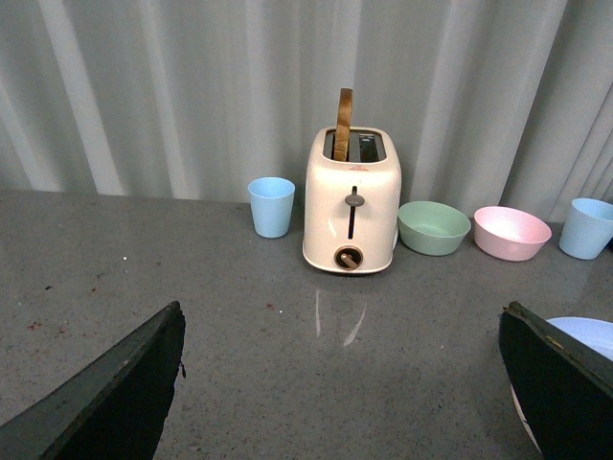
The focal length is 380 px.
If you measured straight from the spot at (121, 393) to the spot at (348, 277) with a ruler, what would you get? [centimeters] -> ~50.8 centimeters
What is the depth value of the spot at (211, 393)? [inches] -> Close to 15.5 inches.
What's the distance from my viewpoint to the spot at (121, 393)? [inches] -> 2.8 inches, roughly.
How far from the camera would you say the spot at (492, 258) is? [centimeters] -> Depth: 62.5 centimeters.
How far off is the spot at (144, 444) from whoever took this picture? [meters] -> I'd say 0.080 meters.
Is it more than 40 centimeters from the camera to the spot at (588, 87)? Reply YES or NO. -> YES
